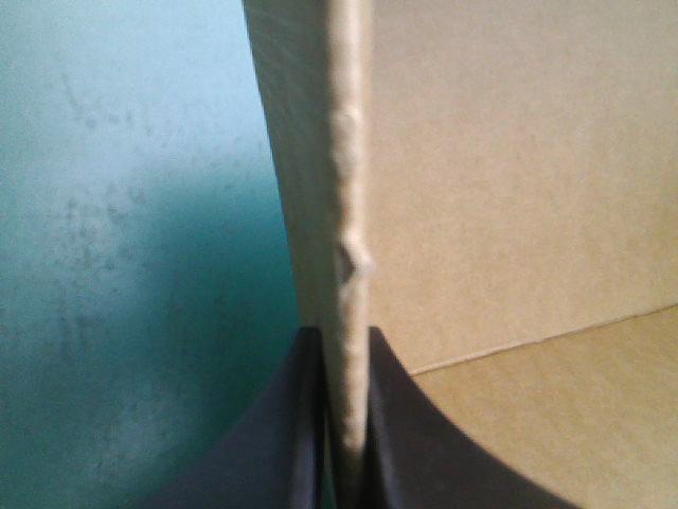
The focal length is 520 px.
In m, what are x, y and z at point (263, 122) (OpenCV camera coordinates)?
(-0.043, -0.064, 0.318)

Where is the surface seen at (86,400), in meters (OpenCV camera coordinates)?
(-0.121, 0.084, 0.258)

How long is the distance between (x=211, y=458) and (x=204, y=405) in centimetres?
22.6

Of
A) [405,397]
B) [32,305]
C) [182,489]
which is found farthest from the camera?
[32,305]

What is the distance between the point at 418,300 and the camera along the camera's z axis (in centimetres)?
19.8

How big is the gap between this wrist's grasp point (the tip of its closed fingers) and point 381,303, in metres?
0.08

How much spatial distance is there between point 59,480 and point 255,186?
0.580ft

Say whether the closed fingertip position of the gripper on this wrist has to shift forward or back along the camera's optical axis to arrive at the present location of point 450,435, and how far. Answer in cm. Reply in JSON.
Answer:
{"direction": "back", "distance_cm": 4.5}

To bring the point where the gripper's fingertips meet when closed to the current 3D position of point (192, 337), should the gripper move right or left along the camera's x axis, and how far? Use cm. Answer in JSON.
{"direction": "left", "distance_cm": 7.8}

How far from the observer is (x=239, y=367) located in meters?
0.29

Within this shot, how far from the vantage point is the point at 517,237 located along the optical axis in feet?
0.65

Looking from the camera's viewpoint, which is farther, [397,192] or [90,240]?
[90,240]

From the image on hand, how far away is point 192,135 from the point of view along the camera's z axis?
11.79 inches

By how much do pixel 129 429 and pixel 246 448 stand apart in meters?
0.22

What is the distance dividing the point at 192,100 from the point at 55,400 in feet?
0.56

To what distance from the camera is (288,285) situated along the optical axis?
30.8 centimetres

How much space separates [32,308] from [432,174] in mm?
202

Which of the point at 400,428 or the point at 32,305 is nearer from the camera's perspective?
the point at 400,428

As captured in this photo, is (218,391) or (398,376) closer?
(398,376)

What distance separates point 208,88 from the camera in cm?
30.8

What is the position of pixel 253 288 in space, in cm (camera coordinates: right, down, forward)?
(-4.6, 3.5, 30.0)

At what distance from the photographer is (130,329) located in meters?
0.27

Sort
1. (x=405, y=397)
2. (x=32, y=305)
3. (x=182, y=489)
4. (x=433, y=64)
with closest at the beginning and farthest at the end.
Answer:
(x=182, y=489) → (x=405, y=397) → (x=433, y=64) → (x=32, y=305)

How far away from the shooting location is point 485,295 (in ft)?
0.67

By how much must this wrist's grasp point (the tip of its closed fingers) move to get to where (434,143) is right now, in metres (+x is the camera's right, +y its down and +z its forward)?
(0.033, -0.060, 0.059)

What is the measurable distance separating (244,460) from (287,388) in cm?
2.0

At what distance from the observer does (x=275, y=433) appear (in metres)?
0.08
